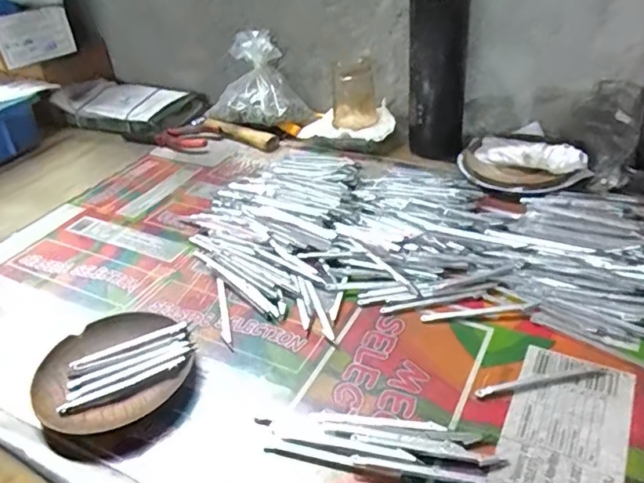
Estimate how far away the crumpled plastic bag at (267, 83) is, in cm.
75.6
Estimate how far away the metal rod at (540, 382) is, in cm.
38.3
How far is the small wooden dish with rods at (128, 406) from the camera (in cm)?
41.5
